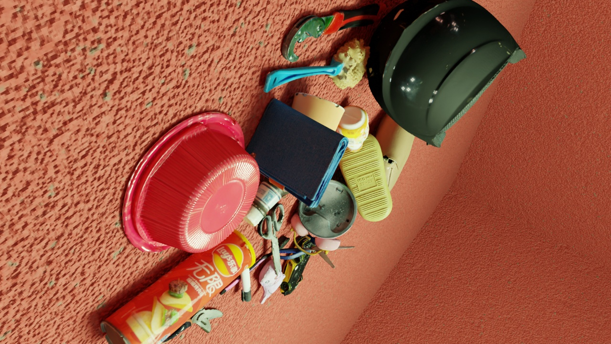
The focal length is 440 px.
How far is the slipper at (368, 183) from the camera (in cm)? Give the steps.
Opposite edges: (347, 149), (377, 221)
Actual size across the view: about 16.6 cm
Size in pixels = sqrt((377 - 347)^2 + (221 - 149)^2) = 78 px
Distance = focal length * actual size / size in pixels = 440 * 16.6 / 78 = 93.6 cm
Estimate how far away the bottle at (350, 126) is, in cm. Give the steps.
Opposite edges: (352, 105), (352, 151)
Actual size across the view: about 8.8 cm
Size in pixels = 151 - 105 = 46 px
Distance = focal length * actual size / size in pixels = 440 * 8.8 / 46 = 84.2 cm
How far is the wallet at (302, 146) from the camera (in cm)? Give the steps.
Opposite edges: (254, 131), (333, 175)
Actual size across the view: about 12.2 cm
Size in pixels = sqrt((333 - 254)^2 + (175 - 131)^2) = 90 px
Distance = focal length * actual size / size in pixels = 440 * 12.2 / 90 = 59.6 cm
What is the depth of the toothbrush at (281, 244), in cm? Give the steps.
Opposite edges: (223, 294), (286, 237)
Actual size across the view: about 16.5 cm
Size in pixels = sqrt((286 - 223)^2 + (294 - 237)^2) = 85 px
Distance = focal length * actual size / size in pixels = 440 * 16.5 / 85 = 85.4 cm
